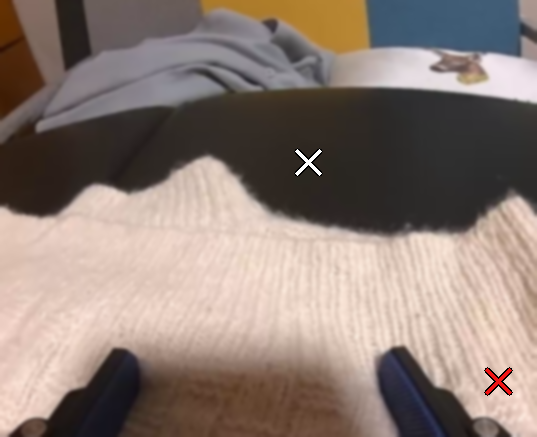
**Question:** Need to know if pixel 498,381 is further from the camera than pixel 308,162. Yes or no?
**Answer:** No.

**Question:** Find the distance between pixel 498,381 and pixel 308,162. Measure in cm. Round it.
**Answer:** 18 cm.

